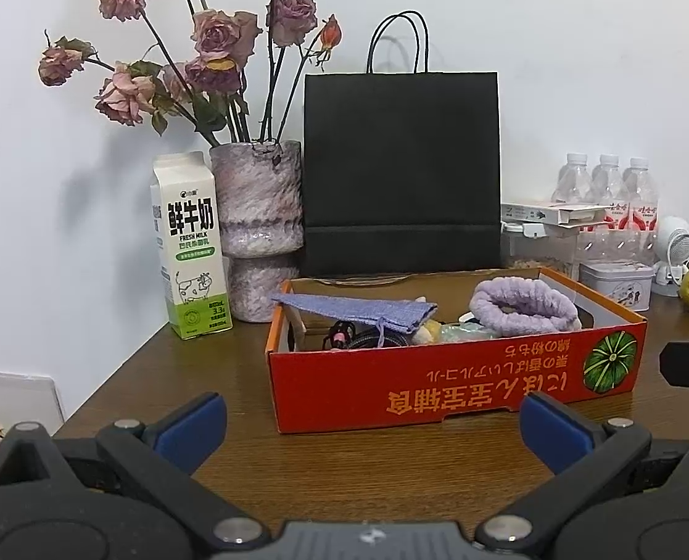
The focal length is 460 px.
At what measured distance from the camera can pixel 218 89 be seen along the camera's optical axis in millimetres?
493

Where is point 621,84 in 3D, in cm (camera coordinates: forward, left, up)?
(62.7, -46.4, 33.6)

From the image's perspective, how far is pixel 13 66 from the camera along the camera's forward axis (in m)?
0.645

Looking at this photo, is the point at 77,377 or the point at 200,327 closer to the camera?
the point at 200,327

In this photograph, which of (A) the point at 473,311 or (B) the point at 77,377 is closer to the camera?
(A) the point at 473,311

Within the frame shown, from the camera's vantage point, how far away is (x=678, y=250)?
62.1 centimetres

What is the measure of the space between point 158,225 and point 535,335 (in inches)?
17.93

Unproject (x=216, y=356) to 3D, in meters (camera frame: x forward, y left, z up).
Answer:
(0.515, 0.149, -0.088)

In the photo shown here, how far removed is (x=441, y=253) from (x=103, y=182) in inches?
22.22

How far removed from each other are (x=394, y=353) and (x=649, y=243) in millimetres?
569

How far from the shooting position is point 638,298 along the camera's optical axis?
574 millimetres

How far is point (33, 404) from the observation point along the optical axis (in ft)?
2.630

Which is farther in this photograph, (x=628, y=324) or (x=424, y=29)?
(x=424, y=29)

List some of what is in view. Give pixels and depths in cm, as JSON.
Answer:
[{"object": "milk carton", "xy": [189, 248], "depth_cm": 55.3}, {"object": "brown table", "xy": [142, 383], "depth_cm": 44.8}, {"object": "red box", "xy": [457, 383], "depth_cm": 34.6}, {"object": "black bag", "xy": [401, 174], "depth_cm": 57.6}, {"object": "flower vase", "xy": [256, 205], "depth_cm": 57.3}]

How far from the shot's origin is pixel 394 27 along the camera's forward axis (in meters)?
0.630

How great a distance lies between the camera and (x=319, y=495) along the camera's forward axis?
281 millimetres

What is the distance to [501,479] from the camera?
279 mm

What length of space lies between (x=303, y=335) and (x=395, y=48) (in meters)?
0.452
